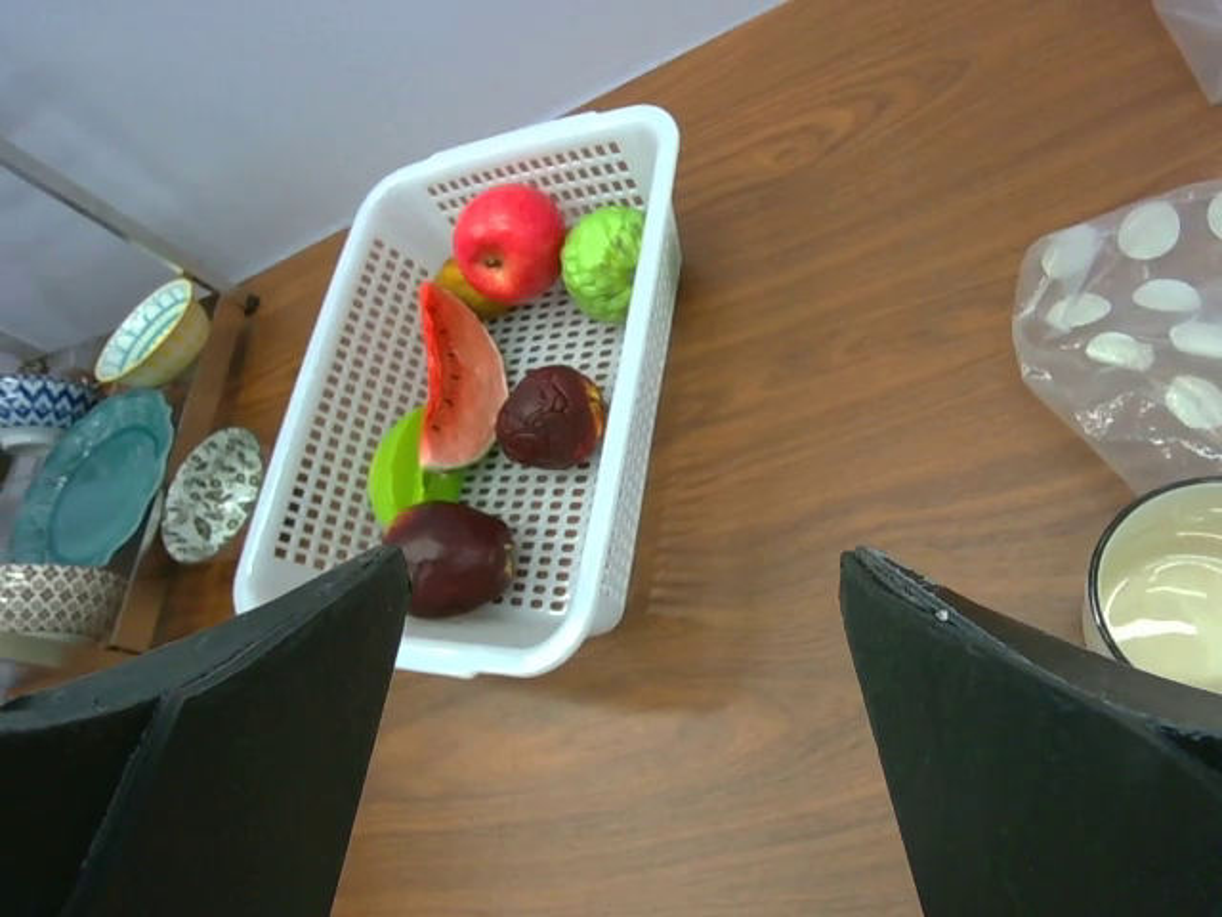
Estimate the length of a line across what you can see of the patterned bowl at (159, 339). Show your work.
Real size ≈ 10.1 cm
Edges: (118, 380), (198, 301)
Apparent size = sqrt((198 - 118)^2 + (380 - 301)^2) = 112 px
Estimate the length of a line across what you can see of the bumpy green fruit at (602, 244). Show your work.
Real size ≈ 6.9 cm
Edges: (588, 313), (610, 206)
Apparent size = sqrt((610 - 588)^2 + (313 - 206)^2) = 109 px
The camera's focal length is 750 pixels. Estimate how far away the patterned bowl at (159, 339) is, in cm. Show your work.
Distance = focal length * real size / apparent size = 750 * 10.1 / 112 = 67.6 cm
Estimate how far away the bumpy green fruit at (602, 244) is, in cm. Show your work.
Distance = focal length * real size / apparent size = 750 * 6.9 / 109 = 47.5 cm
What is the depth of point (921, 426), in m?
0.42
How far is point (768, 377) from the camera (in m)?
0.47
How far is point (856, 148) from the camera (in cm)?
50.6
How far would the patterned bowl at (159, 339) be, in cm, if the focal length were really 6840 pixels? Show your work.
Distance = focal length * real size / apparent size = 6840 * 10.1 / 112 = 616.8 cm
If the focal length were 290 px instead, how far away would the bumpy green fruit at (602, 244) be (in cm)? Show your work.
Distance = focal length * real size / apparent size = 290 * 6.9 / 109 = 18.4 cm
